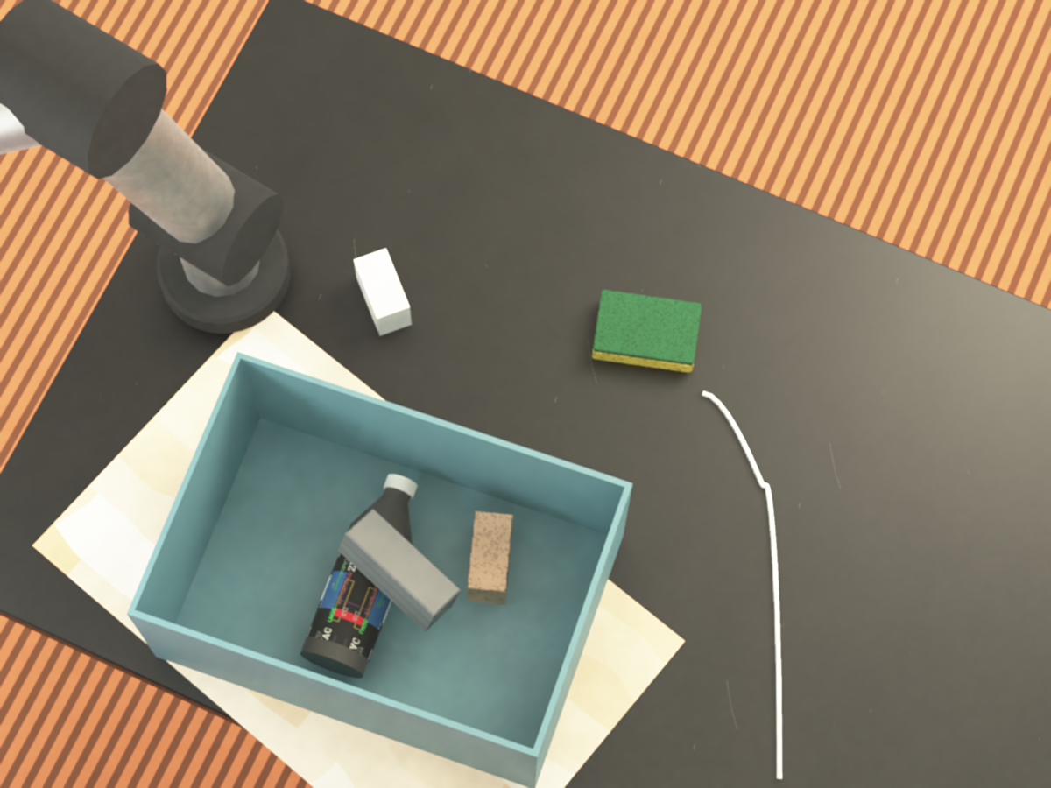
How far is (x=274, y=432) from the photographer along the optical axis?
2129mm

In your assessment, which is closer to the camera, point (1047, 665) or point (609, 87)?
point (1047, 665)

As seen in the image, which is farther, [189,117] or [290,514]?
[189,117]

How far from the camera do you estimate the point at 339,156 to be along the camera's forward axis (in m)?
2.234

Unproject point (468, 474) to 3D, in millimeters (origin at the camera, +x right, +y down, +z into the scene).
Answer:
(-55, 76, 2067)

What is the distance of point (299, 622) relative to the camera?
2.064m

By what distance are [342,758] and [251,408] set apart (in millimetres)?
345

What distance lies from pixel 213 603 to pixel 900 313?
0.739 meters

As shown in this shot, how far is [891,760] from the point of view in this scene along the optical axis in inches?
79.87

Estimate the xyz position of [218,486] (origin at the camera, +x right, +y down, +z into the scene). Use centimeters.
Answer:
(-29.1, 8.7, 205.4)

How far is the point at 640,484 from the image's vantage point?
2.118 m

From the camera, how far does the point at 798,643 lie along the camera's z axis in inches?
81.33

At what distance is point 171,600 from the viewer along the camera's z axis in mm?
2017

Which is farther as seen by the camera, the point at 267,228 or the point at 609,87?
the point at 609,87

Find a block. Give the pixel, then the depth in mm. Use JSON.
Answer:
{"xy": [398, 570], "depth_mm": 1975}

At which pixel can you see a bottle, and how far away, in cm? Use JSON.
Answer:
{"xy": [356, 597], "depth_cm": 200.9}

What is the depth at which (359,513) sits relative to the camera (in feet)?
6.894

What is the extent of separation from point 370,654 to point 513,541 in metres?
0.182

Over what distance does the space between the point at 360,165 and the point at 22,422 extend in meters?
1.019
